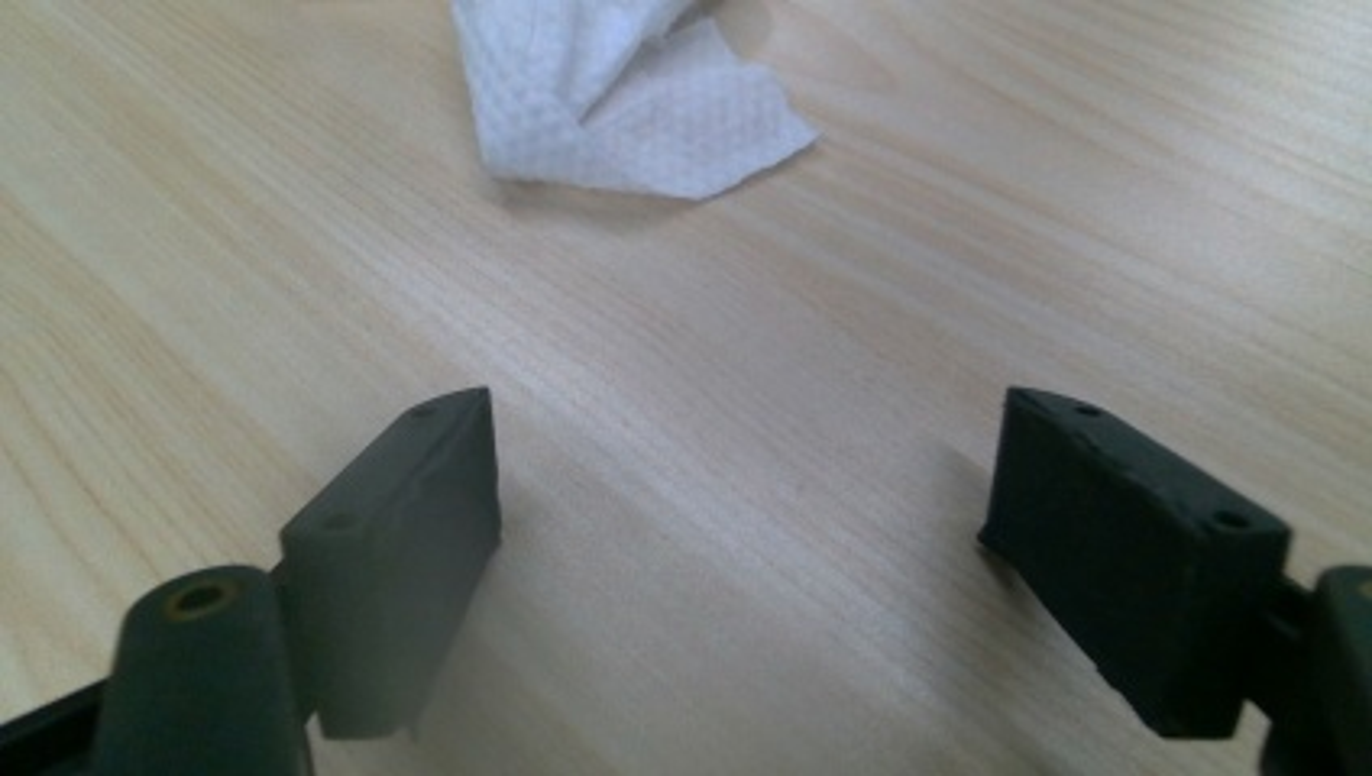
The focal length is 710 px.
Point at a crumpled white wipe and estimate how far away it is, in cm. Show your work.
Location: (626, 88)
Endpoints: (470, 100), (784, 100)
Apparent span = 784 - 470 = 314 px
Real span ≈ 6.3 cm
Distance from the camera = focal length · real span / apparent span = 710 · 6.3 / 314 = 14.2 cm
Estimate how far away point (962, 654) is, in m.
0.095
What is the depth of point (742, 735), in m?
0.091
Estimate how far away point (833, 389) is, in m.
0.114
